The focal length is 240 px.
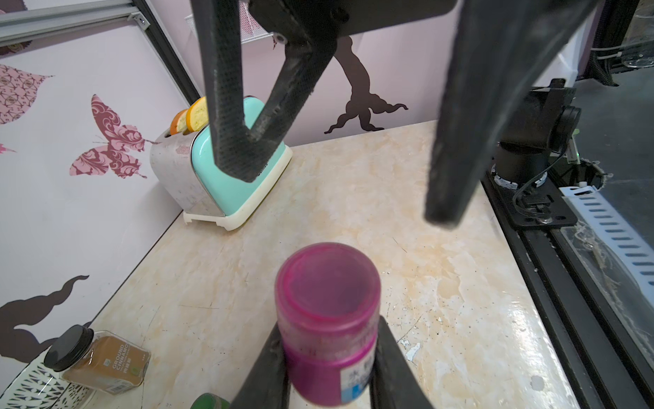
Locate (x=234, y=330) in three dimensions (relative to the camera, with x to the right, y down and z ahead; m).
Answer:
(-0.135, 0.173, 0.349)

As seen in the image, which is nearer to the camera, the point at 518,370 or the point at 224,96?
the point at 224,96

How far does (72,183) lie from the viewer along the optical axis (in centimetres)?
47.0

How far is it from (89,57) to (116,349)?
1.872 ft

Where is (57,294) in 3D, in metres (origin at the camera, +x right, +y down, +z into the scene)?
(-0.501, 0.157, 0.440)

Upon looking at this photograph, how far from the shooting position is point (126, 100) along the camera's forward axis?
571 mm

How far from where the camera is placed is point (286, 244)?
441 mm

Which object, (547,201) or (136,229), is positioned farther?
(136,229)

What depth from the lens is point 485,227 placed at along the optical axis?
0.351 metres

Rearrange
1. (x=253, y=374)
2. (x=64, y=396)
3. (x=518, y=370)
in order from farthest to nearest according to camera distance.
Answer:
1. (x=64, y=396)
2. (x=518, y=370)
3. (x=253, y=374)

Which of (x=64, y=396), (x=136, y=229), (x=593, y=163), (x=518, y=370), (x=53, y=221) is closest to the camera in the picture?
(x=518, y=370)

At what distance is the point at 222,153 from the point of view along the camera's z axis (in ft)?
0.253

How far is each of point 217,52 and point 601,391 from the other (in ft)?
1.212

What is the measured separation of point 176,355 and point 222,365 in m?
0.084

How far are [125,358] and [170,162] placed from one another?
0.986 feet

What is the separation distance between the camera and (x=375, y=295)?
0.068m

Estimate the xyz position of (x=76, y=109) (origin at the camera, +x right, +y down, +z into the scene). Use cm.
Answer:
(-52.0, -18.5, 48.0)

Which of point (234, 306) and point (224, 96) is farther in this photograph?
point (234, 306)

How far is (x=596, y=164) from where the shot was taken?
0.348 m

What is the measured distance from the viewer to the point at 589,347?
23.3 centimetres

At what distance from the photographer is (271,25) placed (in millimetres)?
94

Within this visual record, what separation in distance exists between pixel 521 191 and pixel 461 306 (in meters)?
0.195

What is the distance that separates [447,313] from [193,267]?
1.470 ft
